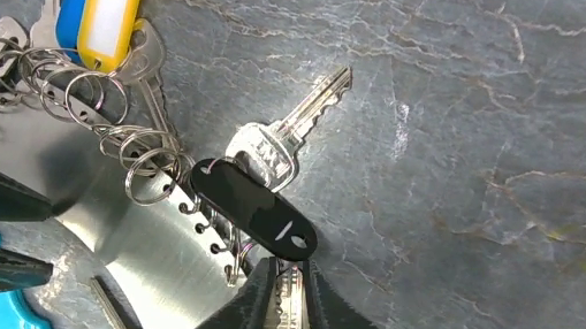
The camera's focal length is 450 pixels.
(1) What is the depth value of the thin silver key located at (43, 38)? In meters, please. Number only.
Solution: 0.184
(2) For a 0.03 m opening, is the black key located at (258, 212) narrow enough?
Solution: yes
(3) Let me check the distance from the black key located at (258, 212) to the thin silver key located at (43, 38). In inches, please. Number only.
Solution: 4.7
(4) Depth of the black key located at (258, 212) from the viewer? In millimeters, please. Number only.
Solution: 154
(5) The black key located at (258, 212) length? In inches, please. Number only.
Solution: 2.0
